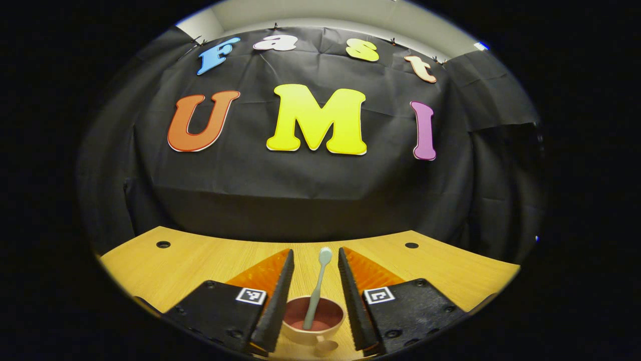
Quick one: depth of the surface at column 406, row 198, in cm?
56.7cm.

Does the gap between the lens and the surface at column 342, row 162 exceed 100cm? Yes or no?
No.

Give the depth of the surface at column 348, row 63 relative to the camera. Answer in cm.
51.0cm.

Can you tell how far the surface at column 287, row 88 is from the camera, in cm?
46.6cm.

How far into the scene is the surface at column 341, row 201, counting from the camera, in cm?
50.3cm.

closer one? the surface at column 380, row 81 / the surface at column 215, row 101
The surface at column 215, row 101.

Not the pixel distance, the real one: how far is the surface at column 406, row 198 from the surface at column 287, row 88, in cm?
64.8cm.

